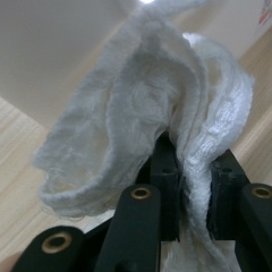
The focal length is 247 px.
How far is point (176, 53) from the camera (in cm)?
8.6
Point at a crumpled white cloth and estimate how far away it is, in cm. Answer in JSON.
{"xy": [153, 85], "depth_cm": 9.0}
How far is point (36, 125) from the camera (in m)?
0.170
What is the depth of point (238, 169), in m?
0.080
